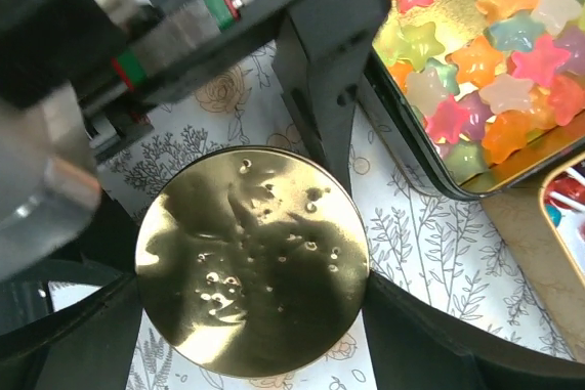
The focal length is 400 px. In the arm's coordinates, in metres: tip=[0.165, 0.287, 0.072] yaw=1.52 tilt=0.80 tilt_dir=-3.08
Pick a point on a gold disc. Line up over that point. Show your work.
Gold disc: pixel (253, 256)
Spot straight below the gripper: (253, 282)
Offset right in the picture ≈ 0.000 m
Offset up in the picture ≈ 0.011 m
Picture right, in the arm's axes = (cos(yaw), sin(yaw)) = (cos(1.52), sin(1.52)) = (0.051, 0.999)
Picture up, in the arm's axes = (-sin(yaw), cos(yaw)) = (-0.999, 0.051)
Move = offset right × picture right + offset up × picture up = 0.000 × (0.051, 0.999) + 0.011 × (-0.999, 0.051) = (-0.011, 0.001) m
Goal = tip + move = (0.165, 0.287) + (-0.011, 0.001) = (0.154, 0.288) m
Length of the move = √((-0.011)² + 0.001²) = 0.011 m
Lined up before the move (within 0.02 m)? 0.011 < 0.02, so yes
